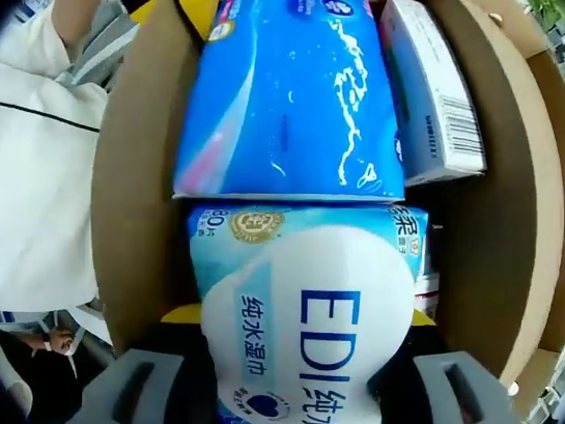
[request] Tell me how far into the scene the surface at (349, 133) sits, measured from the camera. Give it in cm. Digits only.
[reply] 7.4
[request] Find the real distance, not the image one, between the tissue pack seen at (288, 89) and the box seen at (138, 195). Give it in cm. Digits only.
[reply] 7.2
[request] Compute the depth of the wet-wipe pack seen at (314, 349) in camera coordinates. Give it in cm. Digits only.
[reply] 5.8
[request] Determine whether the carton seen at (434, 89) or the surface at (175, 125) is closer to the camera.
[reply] carton seen at (434, 89)
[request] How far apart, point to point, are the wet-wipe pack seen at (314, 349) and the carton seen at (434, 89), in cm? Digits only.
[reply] 11.0
